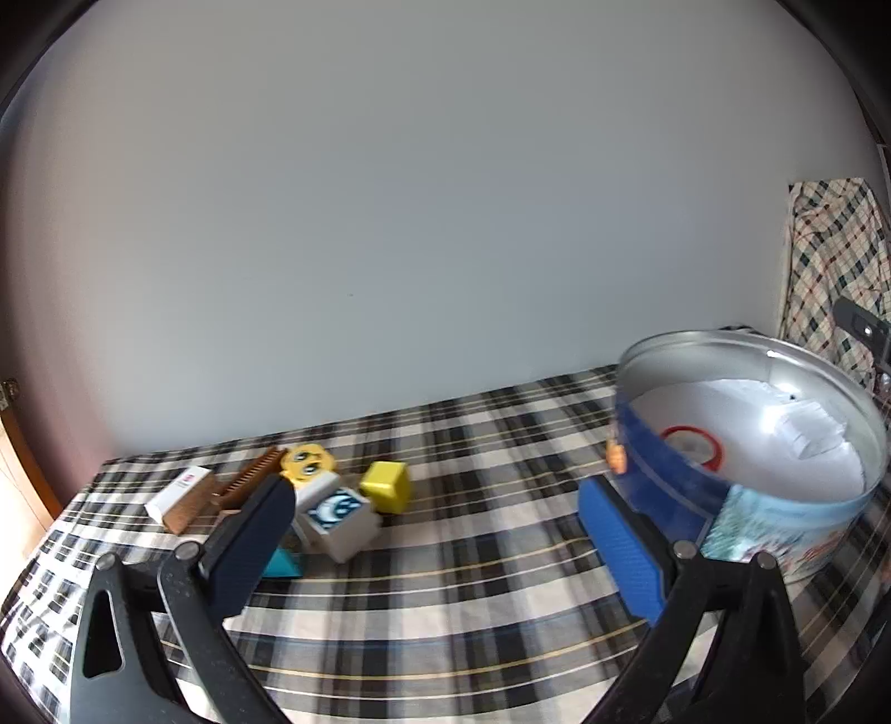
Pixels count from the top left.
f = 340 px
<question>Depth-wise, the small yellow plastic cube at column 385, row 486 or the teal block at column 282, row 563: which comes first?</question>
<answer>teal block</answer>
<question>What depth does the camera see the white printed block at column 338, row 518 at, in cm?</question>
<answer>19.6</answer>
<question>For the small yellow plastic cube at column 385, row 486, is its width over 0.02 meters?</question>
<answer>Yes</answer>
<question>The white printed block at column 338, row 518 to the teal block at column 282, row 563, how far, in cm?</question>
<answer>4.9</answer>
